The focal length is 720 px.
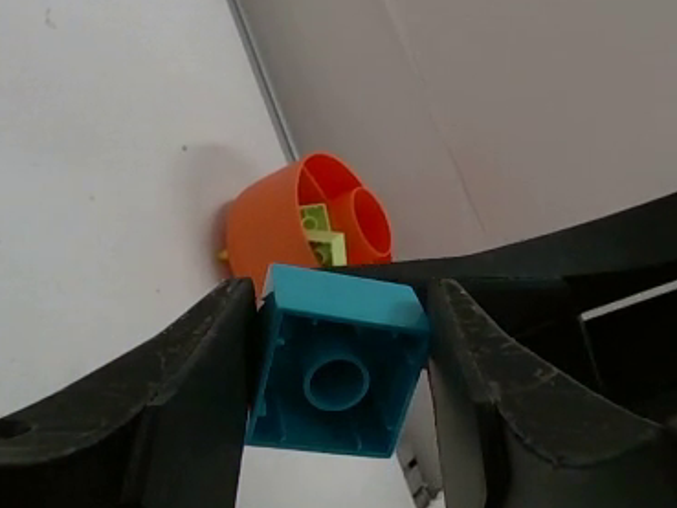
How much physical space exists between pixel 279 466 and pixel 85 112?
12.45 inches

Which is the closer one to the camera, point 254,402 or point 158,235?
point 254,402

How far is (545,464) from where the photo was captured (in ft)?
0.17

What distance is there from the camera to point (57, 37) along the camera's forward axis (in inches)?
21.27

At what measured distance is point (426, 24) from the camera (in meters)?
0.77

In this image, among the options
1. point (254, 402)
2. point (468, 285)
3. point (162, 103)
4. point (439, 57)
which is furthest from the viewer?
point (439, 57)

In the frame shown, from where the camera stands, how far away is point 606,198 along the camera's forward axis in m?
0.71

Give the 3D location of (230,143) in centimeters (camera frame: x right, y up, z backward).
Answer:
(-10.4, 10.6, -69.0)

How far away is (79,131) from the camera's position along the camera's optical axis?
0.53 metres

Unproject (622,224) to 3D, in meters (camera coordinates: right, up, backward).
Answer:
(0.076, 0.008, -0.189)

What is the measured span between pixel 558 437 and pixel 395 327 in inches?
2.76

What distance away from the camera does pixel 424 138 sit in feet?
2.59

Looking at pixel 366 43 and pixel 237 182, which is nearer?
pixel 237 182

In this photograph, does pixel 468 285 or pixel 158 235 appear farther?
pixel 158 235

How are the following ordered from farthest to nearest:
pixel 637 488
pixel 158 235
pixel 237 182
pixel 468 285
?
pixel 237 182
pixel 158 235
pixel 468 285
pixel 637 488

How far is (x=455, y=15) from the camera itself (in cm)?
75.8

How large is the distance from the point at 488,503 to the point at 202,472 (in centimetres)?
4.5

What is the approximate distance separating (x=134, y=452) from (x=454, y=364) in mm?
46

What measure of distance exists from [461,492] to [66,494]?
2.15 inches

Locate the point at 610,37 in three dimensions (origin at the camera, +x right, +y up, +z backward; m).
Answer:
(0.270, 0.215, -0.691)

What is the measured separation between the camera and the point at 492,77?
0.75 meters

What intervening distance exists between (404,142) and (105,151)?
0.36 m

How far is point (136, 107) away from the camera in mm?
591
